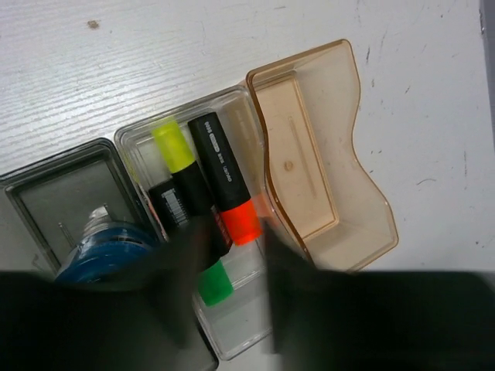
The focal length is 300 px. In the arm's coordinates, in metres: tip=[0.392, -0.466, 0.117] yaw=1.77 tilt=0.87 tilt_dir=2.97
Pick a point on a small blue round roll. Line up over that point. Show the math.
Small blue round roll: pixel (109, 259)
Spot straight below the gripper: (193, 202)
Gap right in the image ≈ -0.056 m
Gap up in the image ≈ -0.021 m
Image right, in the arm's axes = (cos(yaw), sin(yaw)) = (cos(1.77), sin(1.77)) = (-0.198, 0.980)
Image up, in the arm's axes = (-sin(yaw), cos(yaw)) = (-0.980, -0.198)
Move = gap right × image right + gap up × image up = -0.056 × (-0.198, 0.980) + (-0.021) × (-0.980, -0.198) = (0.032, -0.051) m
New position = tip + move = (0.392, -0.466) + (0.032, -0.051) = (0.424, -0.517) m
Distance to move = √(0.032² + (-0.051)²) = 0.060 m
Lined up already (within 0.02 m)? 0.060 ≥ 0.02, so no
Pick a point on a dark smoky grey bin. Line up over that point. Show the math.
Dark smoky grey bin: pixel (63, 194)
Spot straight below the gripper: (193, 202)
Gap right in the image ≈ -0.085 m
Gap up in the image ≈ 0.007 m
Image right, in the arm's axes = (cos(yaw), sin(yaw)) = (cos(1.77), sin(1.77)) = (-0.198, 0.980)
Image up, in the arm's axes = (-sin(yaw), cos(yaw)) = (-0.980, -0.198)
Move = gap right × image right + gap up × image up = -0.085 × (-0.198, 0.980) + 0.007 × (-0.980, -0.198) = (0.010, -0.085) m
New position = tip + move = (0.392, -0.466) + (0.010, -0.085) = (0.402, -0.551) m
Distance to move = √(0.010² + (-0.085)²) = 0.086 m
Lined up already (within 0.02 m)? 0.086 ≥ 0.02, so no
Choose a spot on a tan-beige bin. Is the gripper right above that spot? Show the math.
Tan-beige bin: pixel (363, 209)
Spot straight below the gripper: (193, 202)
Gap right in the image ≈ 0.179 m
Gap up in the image ≈ -0.019 m
Image right, in the arm's axes = (cos(yaw), sin(yaw)) = (cos(1.77), sin(1.77)) = (-0.198, 0.980)
Image up, in the arm's axes = (-sin(yaw), cos(yaw)) = (-0.980, -0.198)
Move = gap right × image right + gap up × image up = 0.179 × (-0.198, 0.980) + (-0.019) × (-0.980, -0.198) = (-0.017, 0.179) m
New position = tip + move = (0.392, -0.466) + (-0.017, 0.179) = (0.375, -0.287) m
Distance to move = √((-0.017)² + 0.179²) = 0.180 m
Lined up (within 0.02 m)? 0.180 ≥ 0.02, so no
